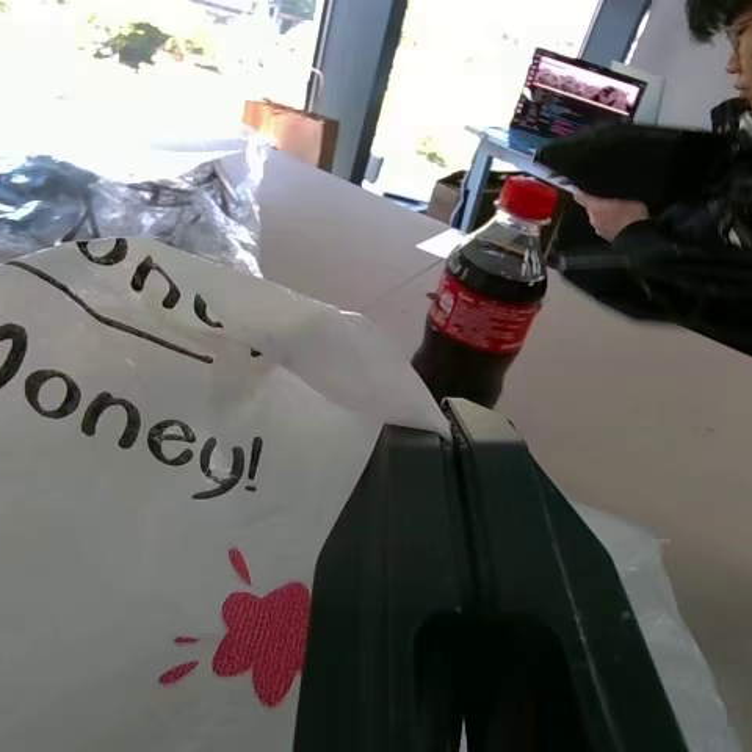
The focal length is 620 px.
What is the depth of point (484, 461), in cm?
7.4
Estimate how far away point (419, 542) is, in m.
0.063
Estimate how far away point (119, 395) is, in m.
0.110
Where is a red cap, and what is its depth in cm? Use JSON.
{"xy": [530, 199], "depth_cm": 32.3}
